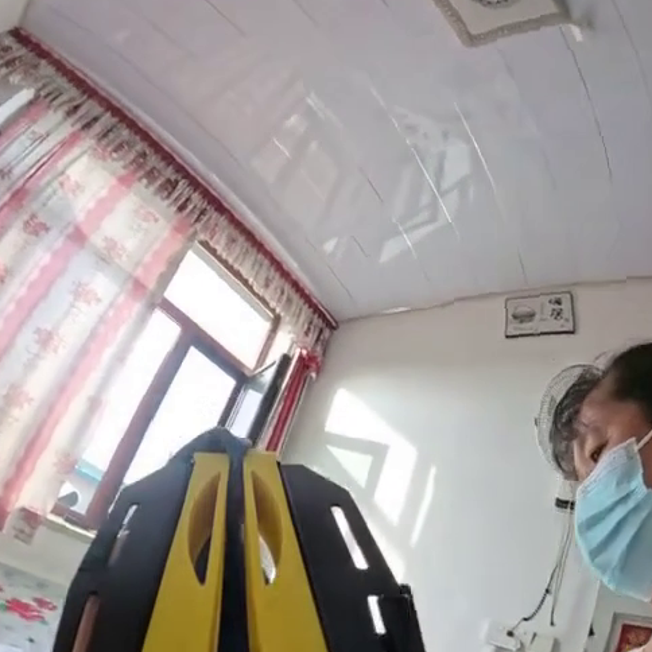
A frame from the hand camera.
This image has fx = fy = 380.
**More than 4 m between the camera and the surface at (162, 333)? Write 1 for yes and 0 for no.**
0

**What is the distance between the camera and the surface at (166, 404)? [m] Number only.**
2.33

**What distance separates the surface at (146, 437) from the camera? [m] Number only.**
2.17

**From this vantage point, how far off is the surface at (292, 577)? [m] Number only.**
0.07

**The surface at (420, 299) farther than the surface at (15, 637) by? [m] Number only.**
2.19

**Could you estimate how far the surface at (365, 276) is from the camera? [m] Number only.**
2.87

